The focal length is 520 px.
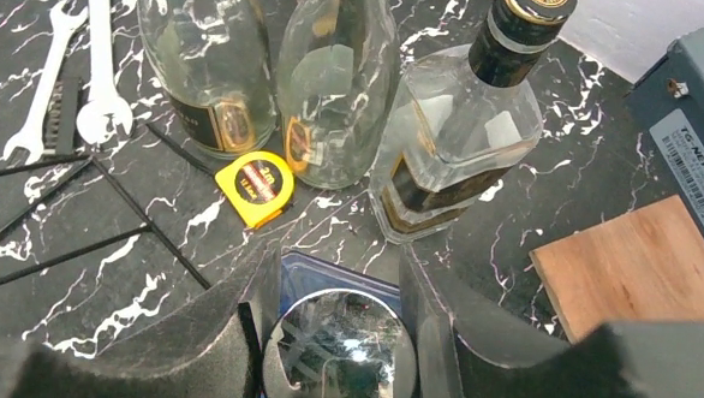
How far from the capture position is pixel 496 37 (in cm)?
21.2

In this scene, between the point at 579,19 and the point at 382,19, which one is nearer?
the point at 382,19

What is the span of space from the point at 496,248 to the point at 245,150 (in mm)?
232

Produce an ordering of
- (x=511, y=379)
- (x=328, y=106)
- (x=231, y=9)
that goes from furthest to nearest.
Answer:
(x=328, y=106) > (x=231, y=9) > (x=511, y=379)

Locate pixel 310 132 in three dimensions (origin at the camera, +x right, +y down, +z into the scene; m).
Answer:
(-0.029, -0.046, 0.358)

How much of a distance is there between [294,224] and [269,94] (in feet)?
0.368

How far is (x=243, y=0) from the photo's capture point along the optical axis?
0.306m

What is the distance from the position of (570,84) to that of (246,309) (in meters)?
0.499

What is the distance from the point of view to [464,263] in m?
0.448

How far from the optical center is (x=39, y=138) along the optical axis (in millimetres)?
444

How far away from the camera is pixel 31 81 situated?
0.465 meters

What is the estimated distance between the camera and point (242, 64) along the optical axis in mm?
335

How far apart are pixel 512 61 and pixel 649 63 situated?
0.360 m

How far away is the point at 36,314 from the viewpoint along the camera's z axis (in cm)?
40.6

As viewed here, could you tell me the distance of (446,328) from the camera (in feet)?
0.277

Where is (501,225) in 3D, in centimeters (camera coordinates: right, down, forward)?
(13.2, 2.3, 46.2)

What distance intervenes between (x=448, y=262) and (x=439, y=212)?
0.092 meters

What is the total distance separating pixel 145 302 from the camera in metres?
0.416

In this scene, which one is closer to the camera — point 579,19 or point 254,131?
point 254,131

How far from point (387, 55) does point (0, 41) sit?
15.49 inches

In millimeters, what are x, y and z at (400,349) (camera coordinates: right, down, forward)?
(11, 34, 119)

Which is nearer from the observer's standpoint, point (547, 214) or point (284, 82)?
point (284, 82)

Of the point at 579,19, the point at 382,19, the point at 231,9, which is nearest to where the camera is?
the point at 382,19
